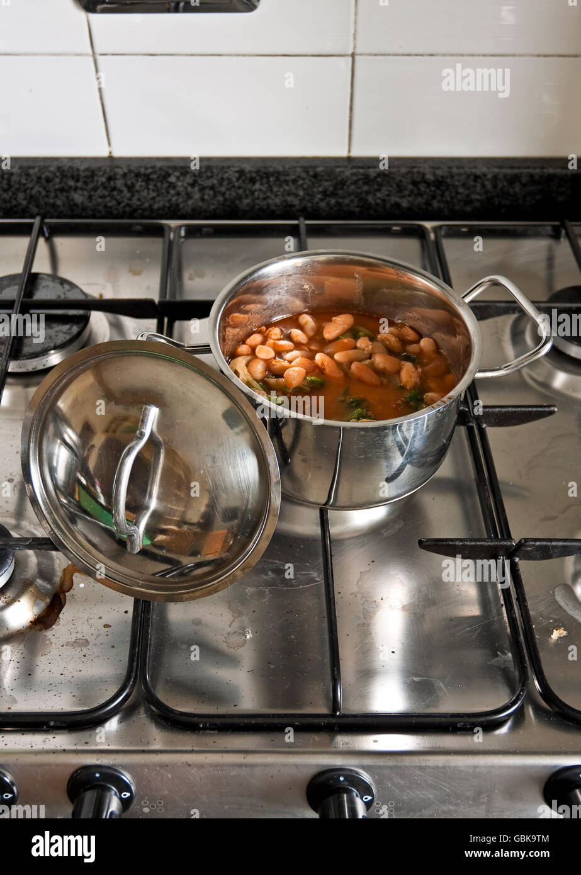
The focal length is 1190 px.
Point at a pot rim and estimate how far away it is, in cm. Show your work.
Location: (369, 262)
Opposite edges: (209, 318), (479, 347)
Size in pixels = sqrt((479 - 209)**2 + (347 - 318)**2) = 272 px
Real size ~ 20.6 cm
Distance = focal length * real size / size in pixels = 1190 * 20.6 / 272 = 90.1 cm
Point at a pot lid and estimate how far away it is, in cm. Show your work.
Location: (150, 470)
Opposite edges: (54, 368), (245, 570)
Size in pixels = sqrt((245 - 54)**2 + (570 - 368)**2) = 278 px
Real size ~ 19.2 cm
Distance = focal length * real size / size in pixels = 1190 * 19.2 / 278 = 82.2 cm
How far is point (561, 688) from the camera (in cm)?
81.1
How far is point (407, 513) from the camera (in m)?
0.910
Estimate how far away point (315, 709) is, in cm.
79.7
